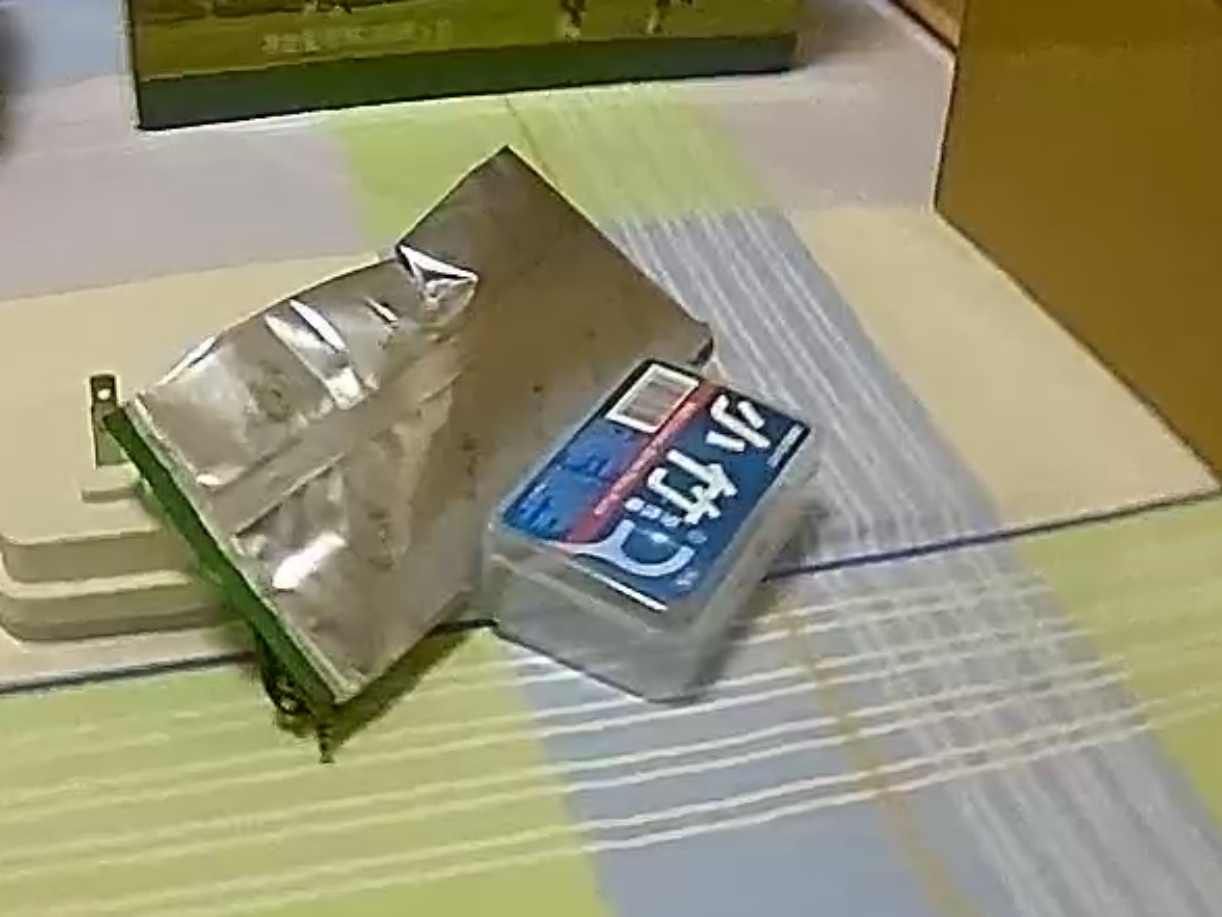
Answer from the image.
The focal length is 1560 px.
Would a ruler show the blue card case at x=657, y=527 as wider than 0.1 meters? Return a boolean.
false
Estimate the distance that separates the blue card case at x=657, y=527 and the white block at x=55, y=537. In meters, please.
Roughly 0.138 meters.
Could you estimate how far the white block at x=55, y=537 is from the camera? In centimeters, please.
Approximately 35.2 centimeters.
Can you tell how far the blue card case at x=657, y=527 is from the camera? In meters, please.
About 0.349 meters from the camera.
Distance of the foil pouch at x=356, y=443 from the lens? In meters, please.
Maybe 0.350 meters.
